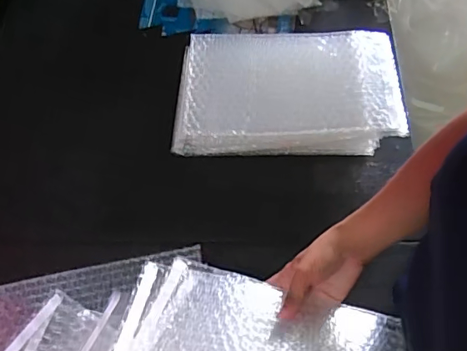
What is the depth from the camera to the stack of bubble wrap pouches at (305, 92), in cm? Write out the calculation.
Opposite edges: (177, 95), (403, 97)
Actual size across the line of sight ≈ 33.5 cm
Size in pixels = √((403 - 177)² + (97 - 95)²) = 226 px
Focal length ≈ 480 px
Depth = focal length · actual size / size in pixels = 480 · 33.5 / 226 = 71.2 cm
